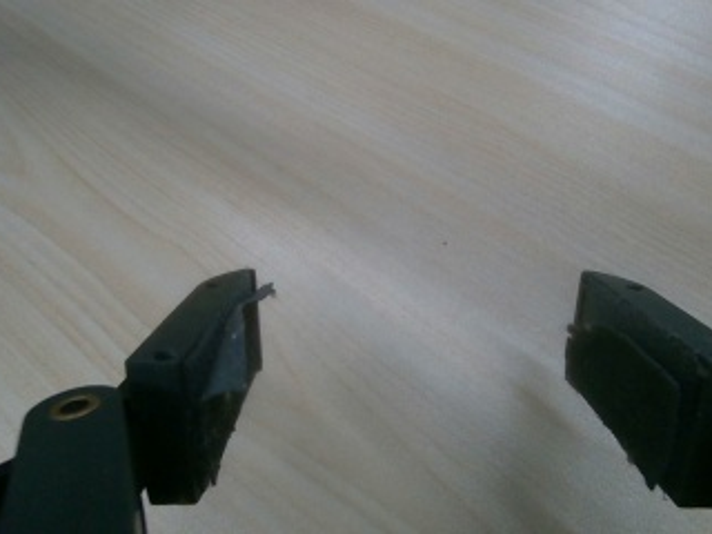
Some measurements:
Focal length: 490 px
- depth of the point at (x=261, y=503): 11.7 cm
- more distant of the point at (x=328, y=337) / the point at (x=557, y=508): the point at (x=328, y=337)
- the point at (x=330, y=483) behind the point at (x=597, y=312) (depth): 3.5 cm
